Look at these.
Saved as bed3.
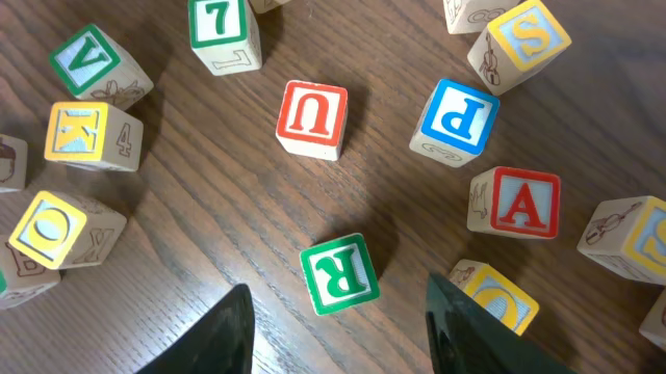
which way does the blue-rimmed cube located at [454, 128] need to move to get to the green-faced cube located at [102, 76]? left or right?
left
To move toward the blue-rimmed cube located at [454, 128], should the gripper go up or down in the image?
up
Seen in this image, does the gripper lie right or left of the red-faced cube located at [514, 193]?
left
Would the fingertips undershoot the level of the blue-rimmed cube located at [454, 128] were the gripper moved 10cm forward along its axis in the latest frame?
No.
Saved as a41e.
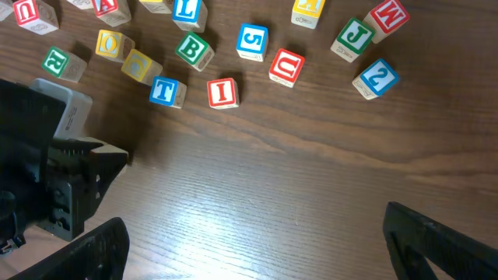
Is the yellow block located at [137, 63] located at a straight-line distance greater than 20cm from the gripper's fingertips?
Yes.
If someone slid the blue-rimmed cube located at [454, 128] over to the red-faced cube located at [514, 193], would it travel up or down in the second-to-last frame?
down
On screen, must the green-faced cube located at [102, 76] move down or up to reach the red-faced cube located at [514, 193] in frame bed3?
down
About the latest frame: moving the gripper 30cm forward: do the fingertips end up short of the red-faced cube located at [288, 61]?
No.
